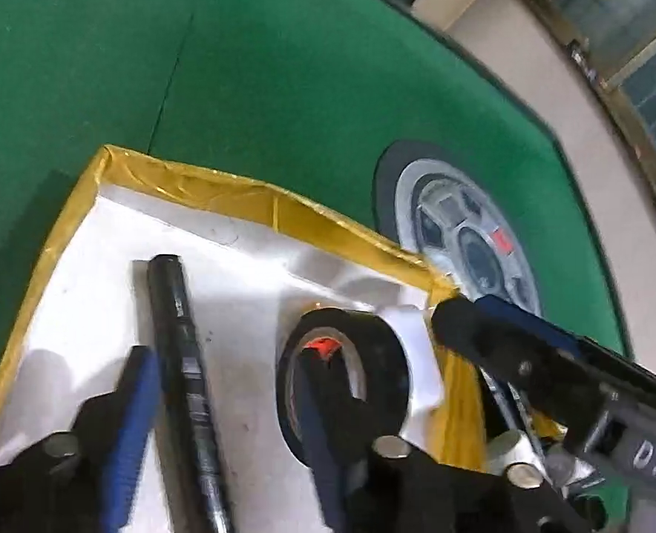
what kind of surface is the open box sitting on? It's sitting on a green surface.
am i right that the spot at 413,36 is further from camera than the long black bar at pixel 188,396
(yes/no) Yes
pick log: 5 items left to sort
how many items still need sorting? There are 5 items left to sort.
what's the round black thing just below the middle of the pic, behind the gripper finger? a roll of black tape
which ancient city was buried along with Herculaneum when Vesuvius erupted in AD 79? Pompeii was buried in that eruption.
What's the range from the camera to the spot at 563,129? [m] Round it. 1.45m
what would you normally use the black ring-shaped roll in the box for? It's tape, normally used for wrapping, sealing or insulating things.
